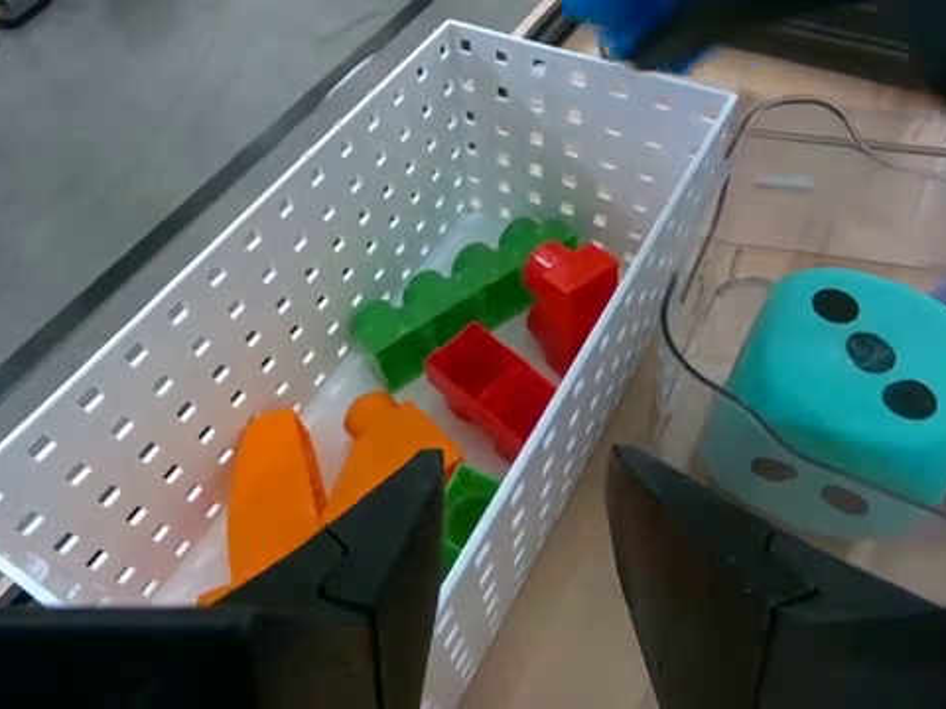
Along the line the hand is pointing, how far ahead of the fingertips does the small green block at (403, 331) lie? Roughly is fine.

8 in

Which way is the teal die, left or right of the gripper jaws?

right

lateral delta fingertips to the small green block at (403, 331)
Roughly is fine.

left: 2 in

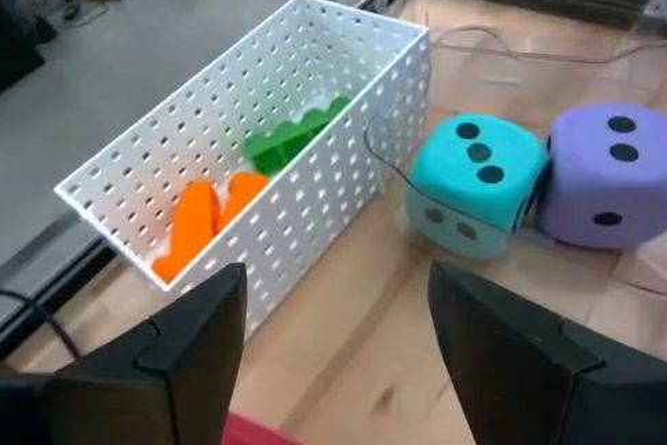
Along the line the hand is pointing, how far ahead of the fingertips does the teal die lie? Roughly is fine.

8 in

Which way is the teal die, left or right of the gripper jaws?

right

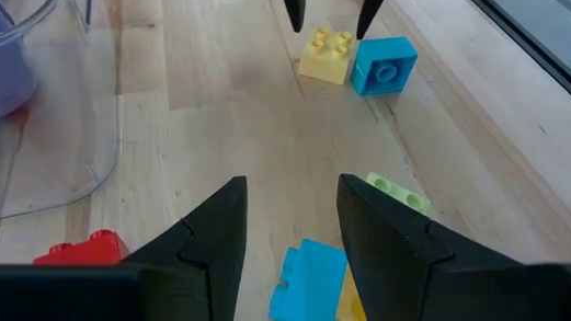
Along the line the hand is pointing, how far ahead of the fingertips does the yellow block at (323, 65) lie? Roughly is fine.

6 in

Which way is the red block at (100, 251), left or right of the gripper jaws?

left

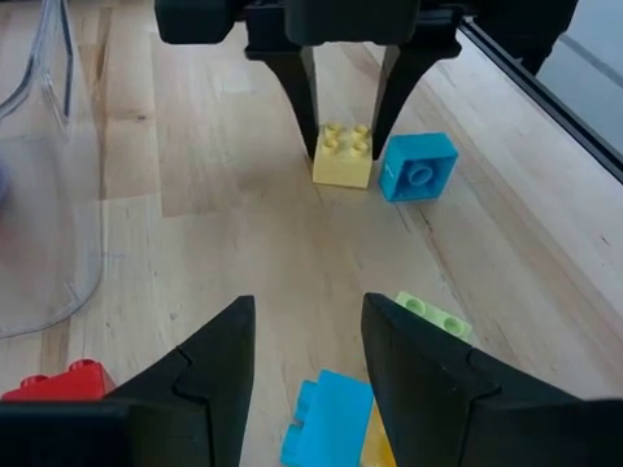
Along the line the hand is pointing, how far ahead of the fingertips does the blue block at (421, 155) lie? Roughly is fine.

5 in

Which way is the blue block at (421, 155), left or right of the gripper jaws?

right

